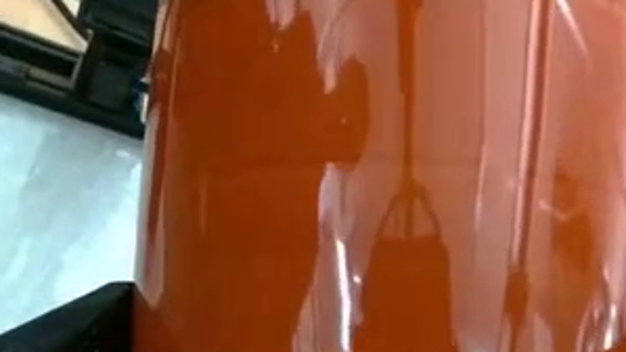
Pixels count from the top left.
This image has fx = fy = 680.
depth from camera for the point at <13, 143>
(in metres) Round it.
0.53 metres
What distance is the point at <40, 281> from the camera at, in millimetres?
456 millimetres
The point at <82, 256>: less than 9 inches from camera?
Nope
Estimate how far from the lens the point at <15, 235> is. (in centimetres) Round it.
47 centimetres
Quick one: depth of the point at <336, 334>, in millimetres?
75 millimetres
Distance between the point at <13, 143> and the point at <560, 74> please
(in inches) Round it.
20 inches
